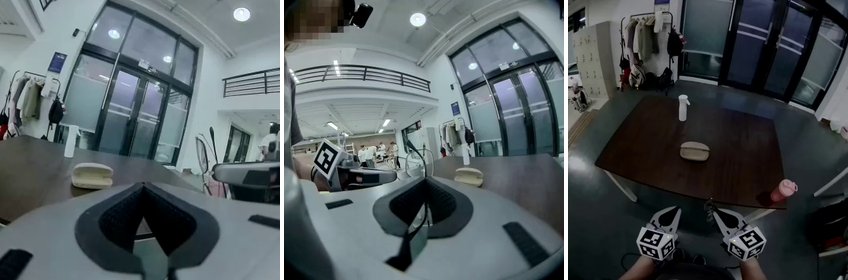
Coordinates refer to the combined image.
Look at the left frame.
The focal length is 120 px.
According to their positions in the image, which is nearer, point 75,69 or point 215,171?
point 215,171

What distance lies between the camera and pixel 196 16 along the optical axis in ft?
7.278

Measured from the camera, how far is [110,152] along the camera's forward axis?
2915 millimetres

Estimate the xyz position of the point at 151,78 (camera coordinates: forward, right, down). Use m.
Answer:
(2.898, 0.308, -1.646)

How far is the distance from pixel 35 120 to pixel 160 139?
9.960 feet

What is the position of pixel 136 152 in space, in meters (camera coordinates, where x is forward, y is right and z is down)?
(3.136, -0.093, 0.323)

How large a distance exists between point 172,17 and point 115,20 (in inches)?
70.27

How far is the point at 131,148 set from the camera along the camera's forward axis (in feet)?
9.990

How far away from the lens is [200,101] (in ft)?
10.609

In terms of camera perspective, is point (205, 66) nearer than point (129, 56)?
No

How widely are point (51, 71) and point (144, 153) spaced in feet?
9.714

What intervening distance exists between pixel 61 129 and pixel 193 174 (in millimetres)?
3939

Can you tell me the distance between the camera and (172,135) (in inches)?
135.15

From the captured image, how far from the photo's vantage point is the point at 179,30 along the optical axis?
9.110ft

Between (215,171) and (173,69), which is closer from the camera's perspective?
(215,171)

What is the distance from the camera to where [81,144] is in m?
2.727

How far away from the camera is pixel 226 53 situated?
311.0 cm

